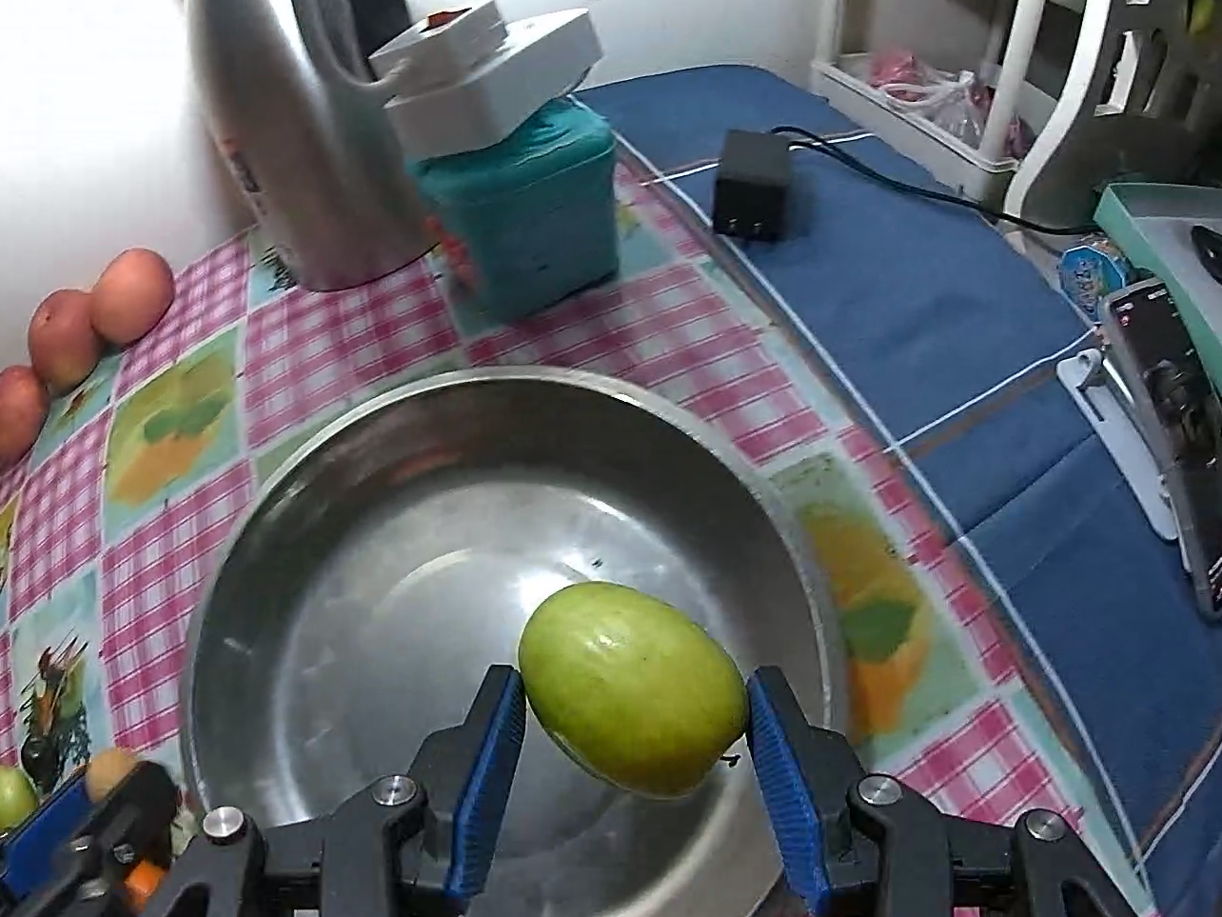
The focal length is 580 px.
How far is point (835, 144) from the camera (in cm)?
33.6
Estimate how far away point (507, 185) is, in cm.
19.7
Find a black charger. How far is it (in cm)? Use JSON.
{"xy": [751, 191], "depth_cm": 26.0}
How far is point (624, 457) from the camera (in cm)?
21.5
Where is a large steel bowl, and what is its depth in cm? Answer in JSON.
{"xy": [391, 566], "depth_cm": 21.9}
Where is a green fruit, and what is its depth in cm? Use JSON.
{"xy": [629, 682], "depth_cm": 10.4}
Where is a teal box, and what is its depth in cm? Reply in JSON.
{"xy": [528, 205], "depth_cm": 21.1}
